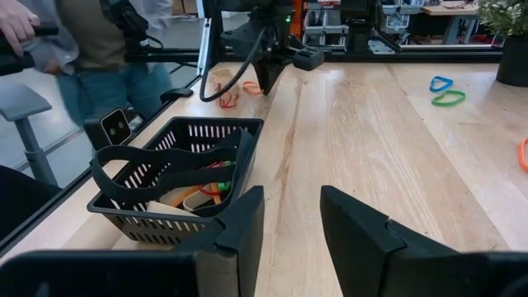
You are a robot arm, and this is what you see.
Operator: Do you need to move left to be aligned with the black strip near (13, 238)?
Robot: yes
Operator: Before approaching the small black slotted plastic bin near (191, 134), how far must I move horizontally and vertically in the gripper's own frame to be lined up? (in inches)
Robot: left by 3.9 inches, down by 1.6 inches
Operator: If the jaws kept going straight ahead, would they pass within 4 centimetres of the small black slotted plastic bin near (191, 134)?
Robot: no
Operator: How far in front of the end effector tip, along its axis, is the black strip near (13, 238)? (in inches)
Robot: 4.1 inches
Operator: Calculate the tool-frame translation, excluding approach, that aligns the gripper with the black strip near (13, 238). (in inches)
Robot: left by 9.5 inches, down by 4.2 inches
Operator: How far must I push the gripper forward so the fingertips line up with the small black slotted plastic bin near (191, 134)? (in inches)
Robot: 8.3 inches
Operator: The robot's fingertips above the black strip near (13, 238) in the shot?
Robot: yes
